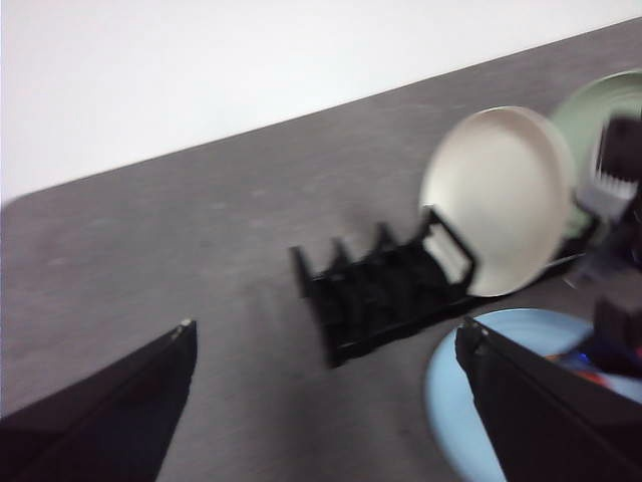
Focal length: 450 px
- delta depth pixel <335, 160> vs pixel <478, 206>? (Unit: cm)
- With pixel <478, 206> set to zero depth, pixel <335, 160> sits at 23.4 centimetres.
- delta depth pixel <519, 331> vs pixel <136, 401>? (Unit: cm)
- With pixel <136, 401> set to zero depth, pixel <519, 331> sits at 38.0 centimetres.
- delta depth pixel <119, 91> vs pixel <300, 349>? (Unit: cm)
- With pixel <300, 349> set to zero depth, pixel <119, 91> sits at 23.8 centimetres.
